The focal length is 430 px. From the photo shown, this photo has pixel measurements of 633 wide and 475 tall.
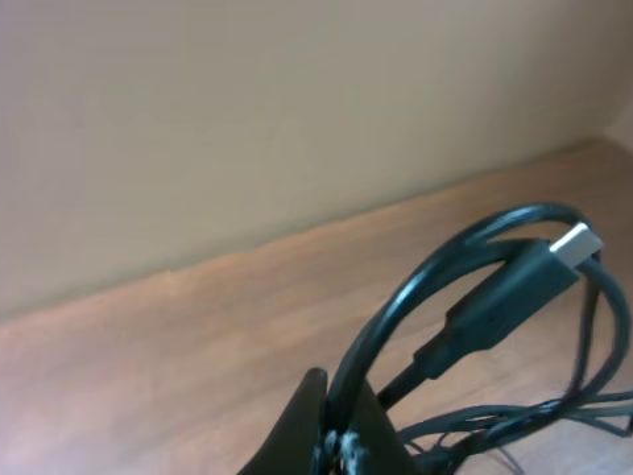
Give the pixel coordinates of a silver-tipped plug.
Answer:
(571,247)

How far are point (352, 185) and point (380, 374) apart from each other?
0.994ft

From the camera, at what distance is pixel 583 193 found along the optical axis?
76.7 cm

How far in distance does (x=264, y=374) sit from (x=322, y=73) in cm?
38.0

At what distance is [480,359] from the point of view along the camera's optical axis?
1.787 ft

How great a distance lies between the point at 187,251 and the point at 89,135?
0.225 m

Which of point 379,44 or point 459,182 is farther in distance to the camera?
point 459,182

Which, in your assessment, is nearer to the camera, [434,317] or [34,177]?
[34,177]

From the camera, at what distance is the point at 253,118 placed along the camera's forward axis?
1.767ft

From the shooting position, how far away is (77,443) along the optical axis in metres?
0.478

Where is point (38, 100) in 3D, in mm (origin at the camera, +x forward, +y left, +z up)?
(429, 271, 133)

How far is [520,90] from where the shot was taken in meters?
0.693

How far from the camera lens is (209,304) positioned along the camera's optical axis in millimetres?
602

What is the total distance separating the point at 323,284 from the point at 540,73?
1.638 feet

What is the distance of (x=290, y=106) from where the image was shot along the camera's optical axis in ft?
1.794

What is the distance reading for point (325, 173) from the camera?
650mm

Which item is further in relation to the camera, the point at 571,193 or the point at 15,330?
the point at 571,193

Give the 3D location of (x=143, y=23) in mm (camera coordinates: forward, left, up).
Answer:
(419, 167, 207)
